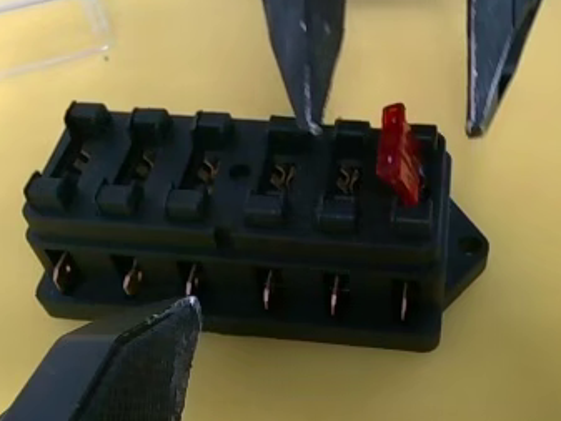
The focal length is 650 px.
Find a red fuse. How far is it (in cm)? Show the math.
Location: (398, 150)
Endpoints: (398, 104), (398, 195)
Size in pixels = 195 - 104 = 91 px
Physical size ≈ 2.0 cm
Distance = focal length × physical size / size in pixels = 650 × 2.0 / 91 = 14.3 cm
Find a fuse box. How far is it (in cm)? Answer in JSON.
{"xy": [252, 225], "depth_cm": 13.7}
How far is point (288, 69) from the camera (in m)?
0.140
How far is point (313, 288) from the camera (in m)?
0.145
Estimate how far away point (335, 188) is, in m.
0.144
